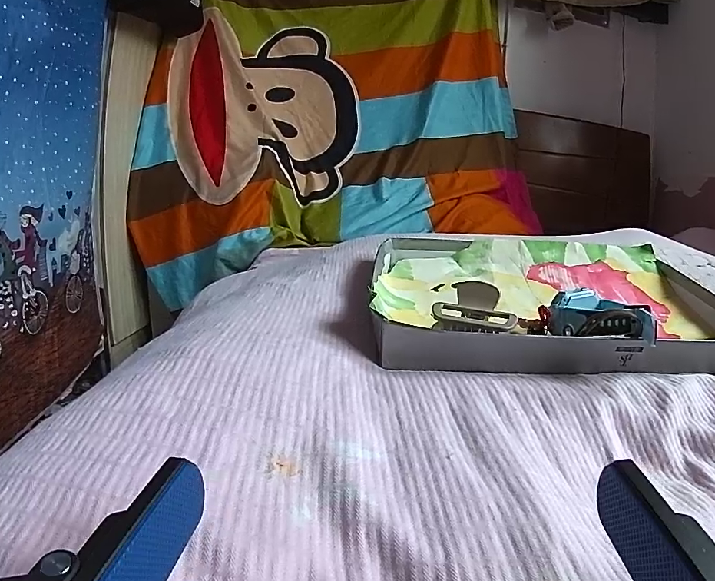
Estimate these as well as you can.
Estimate how far from the lens the point at (412,378) is. Answer: 11.8 in
Distance of the point at (682,540) from the lens? Answer: 2.4 in
How far does the camera sit from the point at (445,296)? Answer: 18.0 in
Camera distance of the point at (614,446)? Answer: 9.1 in
distance the point at (445,296) and the point at (682,540) Answer: 15.7 in
Roughly how far is the point at (614,446) from the point at (521,574) in the actual scene? Answer: 5.2 in
Estimate the true distance between the point at (227,24) and the point at (412,378). Answer: 61.8 in
For this image, determine the depth of the point at (227,24). Answer: 55.8 in
